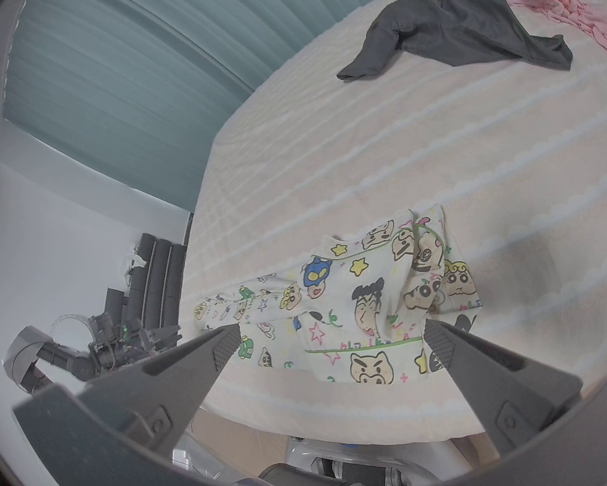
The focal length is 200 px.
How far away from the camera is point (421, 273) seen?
16.7 centimetres

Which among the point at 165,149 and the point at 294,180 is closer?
the point at 294,180

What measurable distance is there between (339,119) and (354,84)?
0.12m

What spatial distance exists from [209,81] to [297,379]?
5.776ft

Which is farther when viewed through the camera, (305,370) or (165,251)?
(165,251)

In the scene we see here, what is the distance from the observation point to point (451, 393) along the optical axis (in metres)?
0.14

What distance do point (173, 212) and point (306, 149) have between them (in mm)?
2469

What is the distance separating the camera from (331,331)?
0.22m

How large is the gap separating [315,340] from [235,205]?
47.8 cm

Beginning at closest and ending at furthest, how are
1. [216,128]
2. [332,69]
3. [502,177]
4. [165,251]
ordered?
1. [502,177]
2. [332,69]
3. [216,128]
4. [165,251]

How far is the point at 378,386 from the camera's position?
198mm

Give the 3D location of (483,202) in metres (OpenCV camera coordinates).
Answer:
(0.203, -0.043, 0.169)

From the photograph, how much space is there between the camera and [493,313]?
0.14 m

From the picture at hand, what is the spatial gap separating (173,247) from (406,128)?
246.9cm

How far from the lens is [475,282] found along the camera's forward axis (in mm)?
161

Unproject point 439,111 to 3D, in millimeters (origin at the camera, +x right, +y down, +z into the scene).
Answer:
(208, -203, 226)

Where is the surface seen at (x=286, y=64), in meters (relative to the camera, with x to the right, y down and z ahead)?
(-0.122, -0.963, 0.842)

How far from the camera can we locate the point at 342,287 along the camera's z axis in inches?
8.75

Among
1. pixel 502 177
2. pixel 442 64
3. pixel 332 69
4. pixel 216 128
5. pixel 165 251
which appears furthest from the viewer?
pixel 165 251

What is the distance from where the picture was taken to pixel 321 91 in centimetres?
47.6

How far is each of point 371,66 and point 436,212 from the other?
379 mm

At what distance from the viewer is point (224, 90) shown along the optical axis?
3.986ft

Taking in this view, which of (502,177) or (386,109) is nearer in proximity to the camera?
(502,177)
